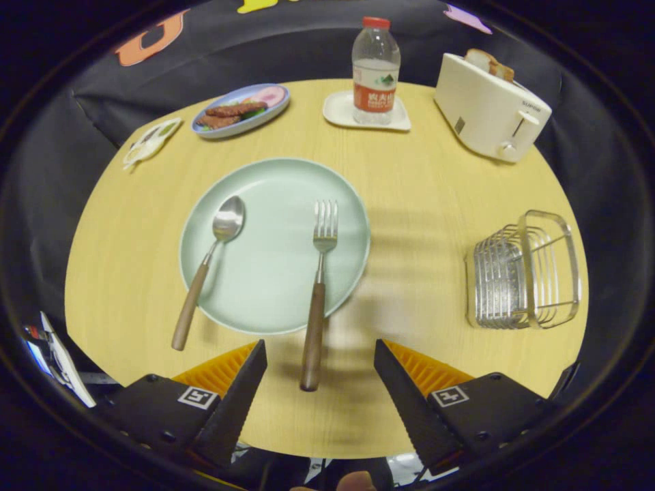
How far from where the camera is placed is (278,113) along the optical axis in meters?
0.339

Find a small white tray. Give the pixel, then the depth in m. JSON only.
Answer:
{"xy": [344, 112], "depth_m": 0.319}

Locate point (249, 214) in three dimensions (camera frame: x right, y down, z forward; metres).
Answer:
(-0.089, -0.041, 0.239)

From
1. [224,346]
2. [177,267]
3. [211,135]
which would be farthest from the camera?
[211,135]

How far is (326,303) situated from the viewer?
185 millimetres

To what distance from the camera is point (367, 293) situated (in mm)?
200

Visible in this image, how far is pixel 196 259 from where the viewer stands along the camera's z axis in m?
0.215

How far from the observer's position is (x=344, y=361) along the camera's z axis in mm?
176

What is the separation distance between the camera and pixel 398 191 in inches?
9.60

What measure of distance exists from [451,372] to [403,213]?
0.620 feet

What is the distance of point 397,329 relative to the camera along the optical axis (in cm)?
18.4

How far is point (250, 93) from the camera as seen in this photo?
353 millimetres

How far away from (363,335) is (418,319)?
0.182 feet

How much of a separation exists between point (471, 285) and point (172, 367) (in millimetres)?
358

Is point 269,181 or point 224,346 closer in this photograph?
point 224,346

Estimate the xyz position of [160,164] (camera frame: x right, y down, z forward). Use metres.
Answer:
(-0.334, -0.190, 0.315)

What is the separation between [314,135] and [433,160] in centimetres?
18.3
